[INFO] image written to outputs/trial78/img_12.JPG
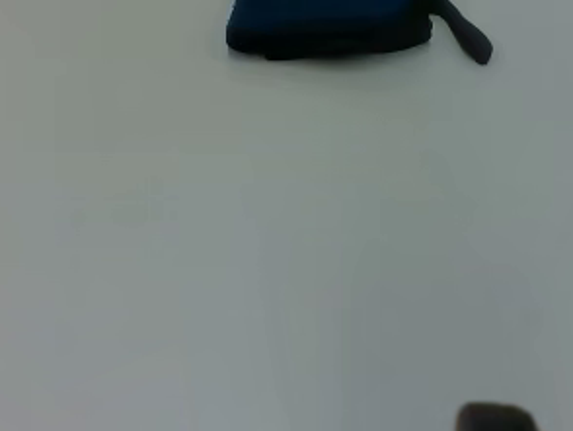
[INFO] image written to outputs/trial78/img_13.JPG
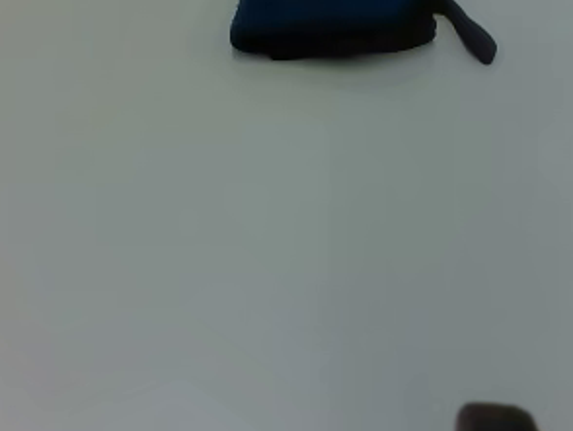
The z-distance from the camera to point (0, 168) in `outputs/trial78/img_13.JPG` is 21.8 inches.
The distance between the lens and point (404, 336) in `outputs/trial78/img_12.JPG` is 20.0 inches.
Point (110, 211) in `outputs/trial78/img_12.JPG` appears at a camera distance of 21.3 inches.
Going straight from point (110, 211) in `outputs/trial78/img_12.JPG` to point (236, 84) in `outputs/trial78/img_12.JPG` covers 3.6 inches.
